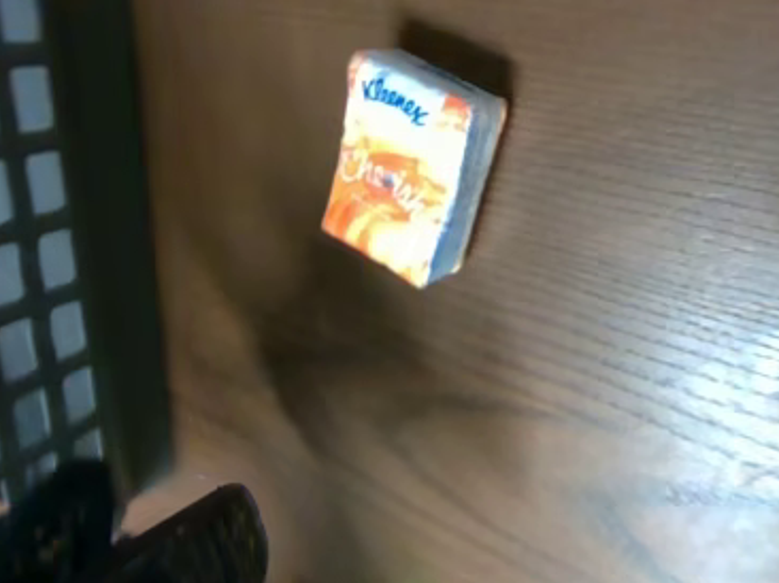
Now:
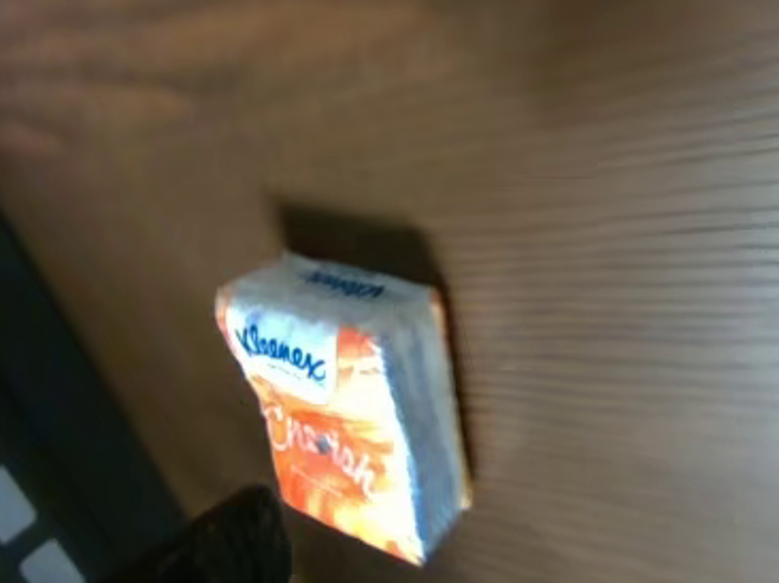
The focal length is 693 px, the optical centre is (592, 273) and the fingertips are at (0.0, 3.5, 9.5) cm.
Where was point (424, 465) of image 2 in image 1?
[457, 213]
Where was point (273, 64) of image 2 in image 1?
out of view
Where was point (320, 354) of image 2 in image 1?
[428, 107]
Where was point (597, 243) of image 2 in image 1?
[626, 97]
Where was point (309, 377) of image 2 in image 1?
[412, 122]
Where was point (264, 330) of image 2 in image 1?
[389, 84]
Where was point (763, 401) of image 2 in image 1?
[695, 221]
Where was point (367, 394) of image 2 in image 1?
[450, 144]
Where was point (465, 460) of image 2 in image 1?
[470, 235]
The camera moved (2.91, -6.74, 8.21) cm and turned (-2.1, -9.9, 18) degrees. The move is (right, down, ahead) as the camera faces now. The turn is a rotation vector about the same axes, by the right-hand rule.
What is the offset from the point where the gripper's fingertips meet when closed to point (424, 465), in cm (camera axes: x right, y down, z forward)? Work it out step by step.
Match in image 1: (457, 213)
Lens distortion: small
With the camera's turn undone = (457, 213) rotated by (2.1, 9.9, -18) degrees = (561, 215)
Shift in y = 215 - 465 = -250 px
Pixels from centre = 215 - 273 = -58 px
Depth = (focal length * move down - pixels from centre * move ahead) / shift = (693 * (-6.74) - (-58) * 8.21) / (-250) = (-4670.82 - (-476.18)) / (-250) = -4194.64 / (-250) = 16.8 cm
Right of the camera = (x - centre x) * depth / focal length = (424 - 592) * 16.8 / 693 = -4.1 cm
Down from the camera = (y - centre y) * depth / focal length = (465 - 273) * 16.8 / 693 = 4.7 cm
Offset = (right, down, depth) - fingertips = (-4.1, 4.7, 16.8) - (0.0, 3.5, 9.5) = (-4.1, 1.2, 7.3) cm
Would the fingertips close on that exact spot? no
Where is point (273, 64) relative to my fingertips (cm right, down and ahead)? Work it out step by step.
Match in image 1: out of view, so can't triangulate
Depth: about 15.7 cm
Right of the camera = (x - centre x) * depth / focal length = (273 - 592) * 15.7 / 693 = -7.2 cm
Down from the camera = (y - centre y) * depth / focal length = (64 - 273) * 15.7 / 693 = -4.7 cm
Offset = (right, down, depth) - fingertips = (-7.2, -4.7, 15.7) - (0.0, 3.5, 9.5) = (-7.2, -8.2, 6.2) cm
Would the fingertips close on that exact spot? no
